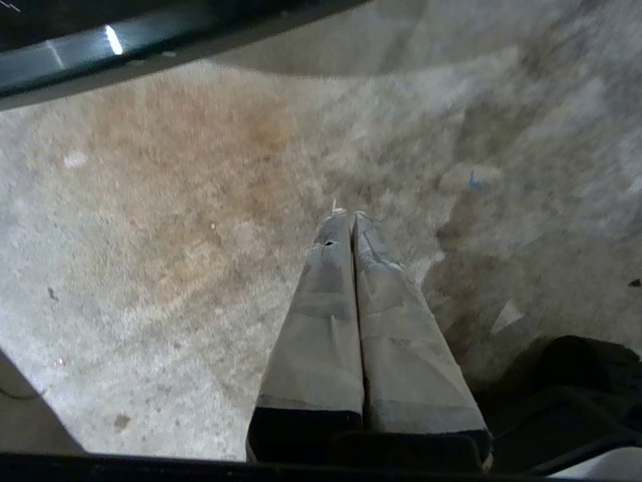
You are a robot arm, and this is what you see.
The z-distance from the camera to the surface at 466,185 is 51.0 centimeters.
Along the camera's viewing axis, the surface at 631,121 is 49.9 centimeters out.
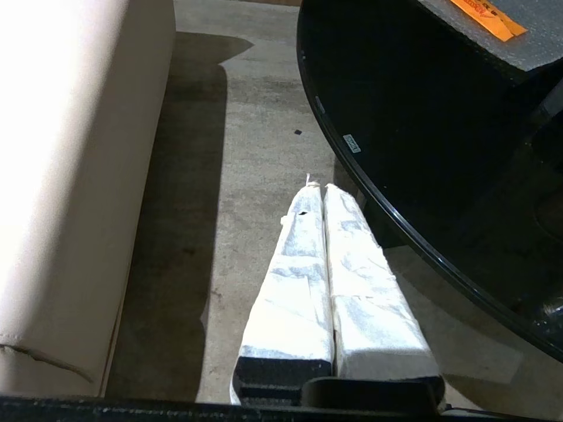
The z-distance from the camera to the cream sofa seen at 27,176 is 35.5 centimeters.
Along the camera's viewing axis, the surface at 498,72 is 51.4 centimeters out.
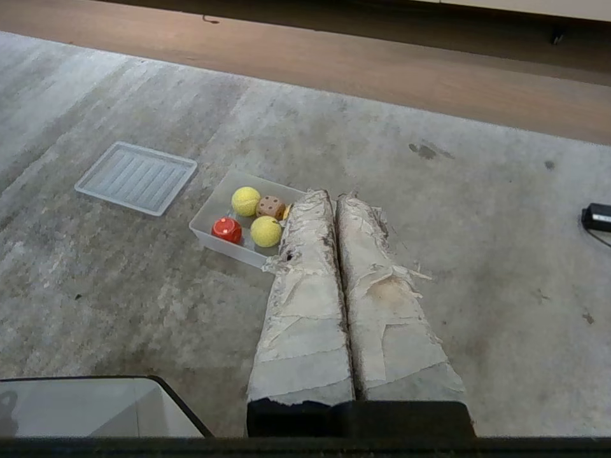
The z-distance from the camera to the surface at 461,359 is 72.0 centimeters.
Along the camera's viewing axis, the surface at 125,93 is 126.4 centimeters out.
